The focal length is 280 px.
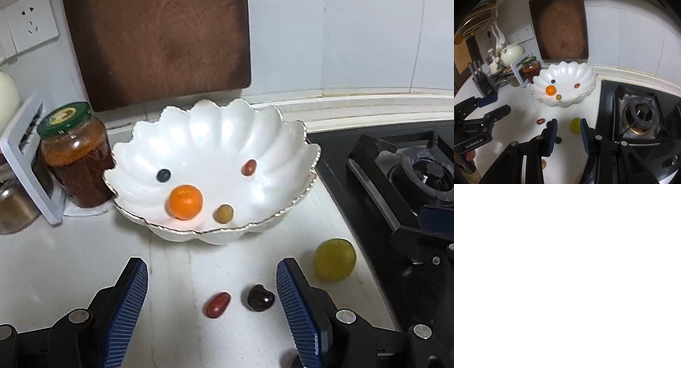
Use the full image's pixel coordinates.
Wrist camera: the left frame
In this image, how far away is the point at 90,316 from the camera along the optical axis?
73mm

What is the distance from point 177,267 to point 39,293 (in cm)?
19.5

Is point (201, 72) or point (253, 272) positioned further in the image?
point (201, 72)

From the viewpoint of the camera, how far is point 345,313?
7.8cm

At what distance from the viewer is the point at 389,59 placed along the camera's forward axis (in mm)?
466

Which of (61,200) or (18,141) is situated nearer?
(18,141)

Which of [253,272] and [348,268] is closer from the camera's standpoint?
[348,268]

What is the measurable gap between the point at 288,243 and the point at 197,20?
33.2 centimetres

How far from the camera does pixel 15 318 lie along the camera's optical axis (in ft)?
0.82

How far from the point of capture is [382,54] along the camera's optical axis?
457mm

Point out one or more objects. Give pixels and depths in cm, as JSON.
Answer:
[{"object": "blueberry", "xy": [163, 176], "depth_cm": 40.3}, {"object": "small red fruit", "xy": [250, 167], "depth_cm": 39.9}, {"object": "dark cherry", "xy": [260, 298], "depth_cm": 25.5}, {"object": "red date", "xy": [217, 304], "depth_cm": 26.0}, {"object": "white scalloped bowl", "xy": [215, 140], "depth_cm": 46.8}]

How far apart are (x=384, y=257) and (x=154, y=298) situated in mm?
277

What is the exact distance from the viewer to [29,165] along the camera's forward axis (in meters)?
0.30

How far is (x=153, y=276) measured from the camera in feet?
0.99

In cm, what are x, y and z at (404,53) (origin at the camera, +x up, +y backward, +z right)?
(28.3, -45.7, 38.7)

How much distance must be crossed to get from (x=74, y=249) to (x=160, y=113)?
0.907ft

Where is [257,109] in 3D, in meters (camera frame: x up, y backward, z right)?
(0.138, -0.492, 0.057)

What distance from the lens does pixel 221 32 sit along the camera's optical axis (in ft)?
1.21
